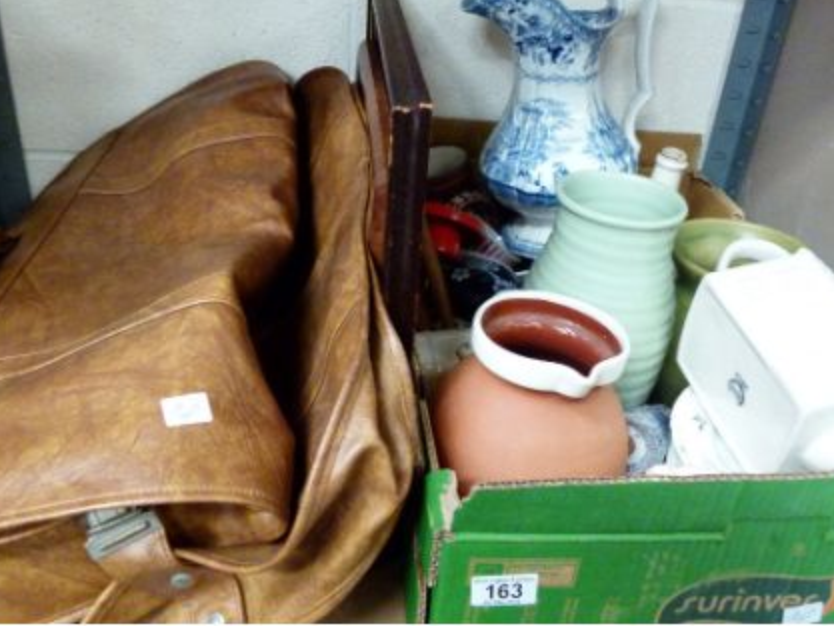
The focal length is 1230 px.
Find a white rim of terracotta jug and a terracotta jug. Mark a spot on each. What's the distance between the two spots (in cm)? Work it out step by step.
White rim of terracotta jug: pixel (539, 367), depth ≈ 91.4 cm
Terracotta jug: pixel (535, 395), depth ≈ 93.5 cm
Difference across the image ≈ 2.3 cm
Depth difference = 93.5 - 91.4 = 2.1 cm
Straight-line distance = √(difference across the image² + depth difference²) = √(2.3² + 2.1²) = 3.1 cm
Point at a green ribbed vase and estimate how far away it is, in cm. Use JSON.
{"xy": [619, 263], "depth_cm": 102.0}
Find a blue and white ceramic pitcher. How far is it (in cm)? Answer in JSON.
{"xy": [559, 97], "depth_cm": 118.3}
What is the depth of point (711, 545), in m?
0.892
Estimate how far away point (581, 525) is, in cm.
87.5
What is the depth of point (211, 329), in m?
0.903
